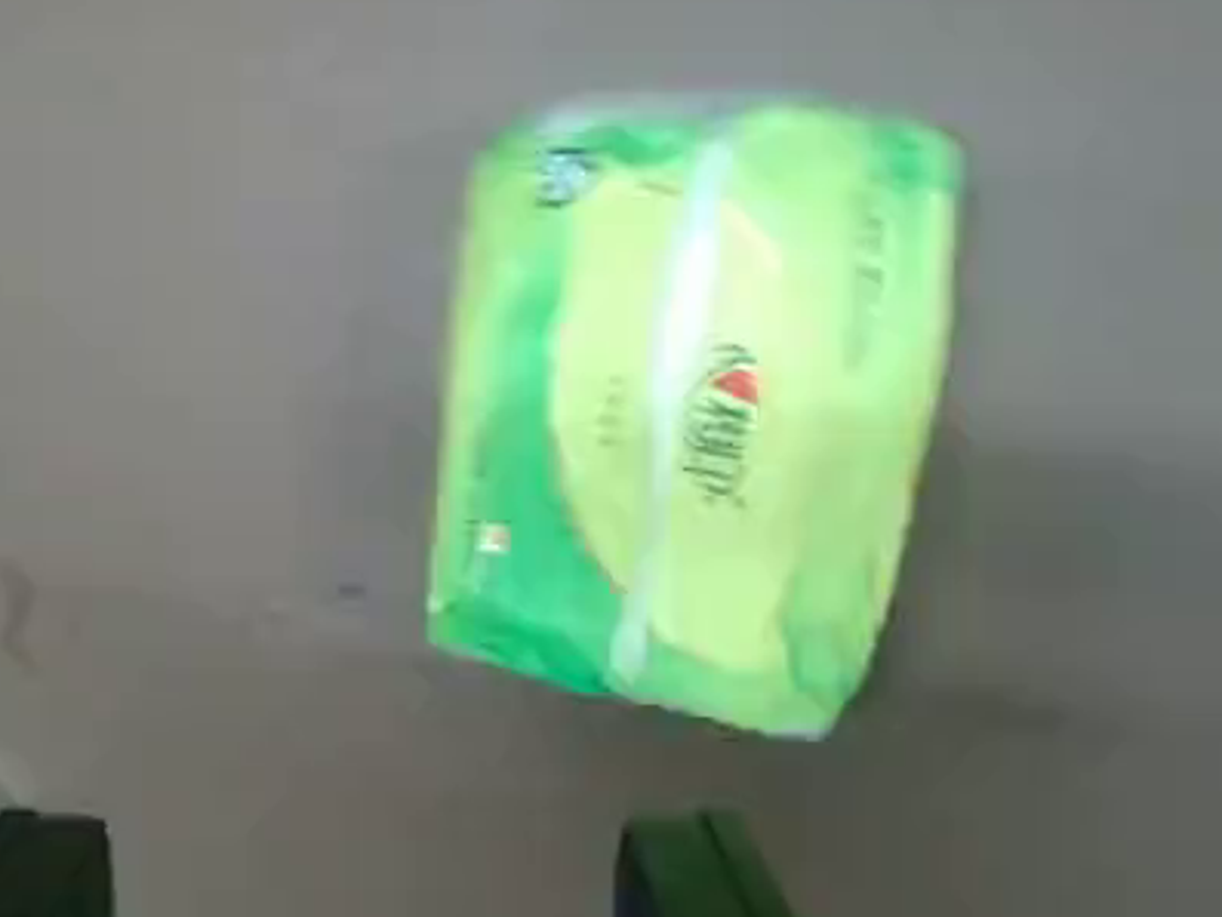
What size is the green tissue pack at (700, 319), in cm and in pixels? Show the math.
True span ≈ 12.9 cm
Endpoints: (646, 700), (731, 109)
Span in pixels = √((731 - 646)² + (700 - 109)²) = 597 px
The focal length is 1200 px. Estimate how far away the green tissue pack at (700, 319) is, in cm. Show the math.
Distance from the camera = focal length · true span / span in pixels = 1200 · 12.9 / 597 = 25.9 cm
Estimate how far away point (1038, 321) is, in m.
0.289
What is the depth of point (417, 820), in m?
0.341
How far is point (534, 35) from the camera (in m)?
0.312
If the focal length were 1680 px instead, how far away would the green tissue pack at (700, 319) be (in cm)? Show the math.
Distance from the camera = focal length · true span / span in pixels = 1680 · 12.9 / 597 = 36.3 cm
